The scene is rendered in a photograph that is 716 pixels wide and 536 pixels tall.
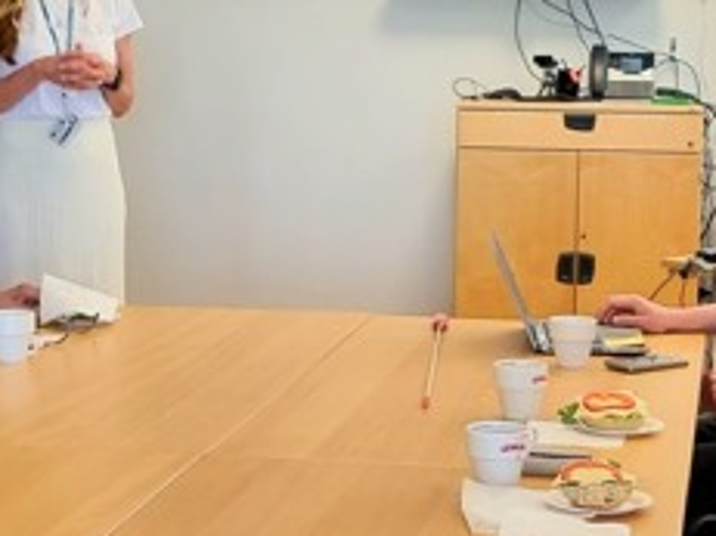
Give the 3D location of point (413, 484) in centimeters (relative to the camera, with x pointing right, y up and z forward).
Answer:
(8, -31, 278)

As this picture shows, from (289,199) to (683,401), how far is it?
4.26m

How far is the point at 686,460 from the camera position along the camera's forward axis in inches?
118

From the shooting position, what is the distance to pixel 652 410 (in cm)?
334

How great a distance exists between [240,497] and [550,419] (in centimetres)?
73

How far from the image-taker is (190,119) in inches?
298

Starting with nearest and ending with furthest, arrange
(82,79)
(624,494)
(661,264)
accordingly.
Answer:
1. (624,494)
2. (82,79)
3. (661,264)

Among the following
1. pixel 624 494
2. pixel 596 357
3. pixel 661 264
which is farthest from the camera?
pixel 661 264

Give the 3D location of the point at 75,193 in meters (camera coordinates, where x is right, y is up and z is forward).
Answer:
(-0.80, 0.21, 5.48)

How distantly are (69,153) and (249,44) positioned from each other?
2116 millimetres

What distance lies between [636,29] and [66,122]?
2.67 metres

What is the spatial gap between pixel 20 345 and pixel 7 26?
191cm

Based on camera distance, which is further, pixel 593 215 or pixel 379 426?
pixel 593 215

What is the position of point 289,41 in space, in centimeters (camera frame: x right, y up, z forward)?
(-26, 88, 746)

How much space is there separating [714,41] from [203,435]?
181 inches

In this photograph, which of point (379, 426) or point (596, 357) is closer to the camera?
point (379, 426)

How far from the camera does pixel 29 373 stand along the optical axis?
3619mm

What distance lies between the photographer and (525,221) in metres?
6.87

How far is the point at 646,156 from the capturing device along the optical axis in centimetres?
678

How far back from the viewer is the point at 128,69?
5.55 metres

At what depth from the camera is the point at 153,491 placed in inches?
108

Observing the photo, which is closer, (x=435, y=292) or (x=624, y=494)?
(x=624, y=494)

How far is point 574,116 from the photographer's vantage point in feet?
22.3
